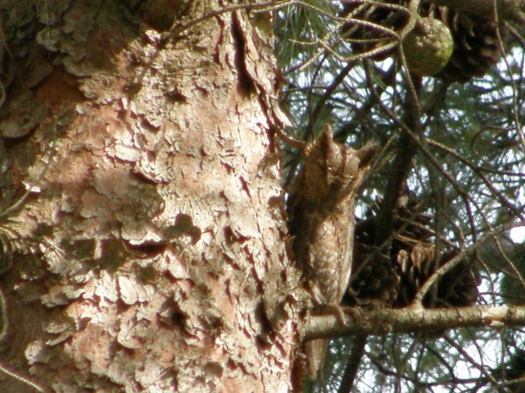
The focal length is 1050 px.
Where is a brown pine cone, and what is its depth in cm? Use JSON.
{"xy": [469, 44], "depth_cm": 86.5}
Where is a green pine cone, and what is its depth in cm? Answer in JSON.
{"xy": [428, 47], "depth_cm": 70.9}
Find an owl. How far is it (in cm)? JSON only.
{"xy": [327, 222], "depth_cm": 88.1}
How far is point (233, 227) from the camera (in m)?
0.648
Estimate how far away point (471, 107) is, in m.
1.021
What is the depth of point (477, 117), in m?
1.030
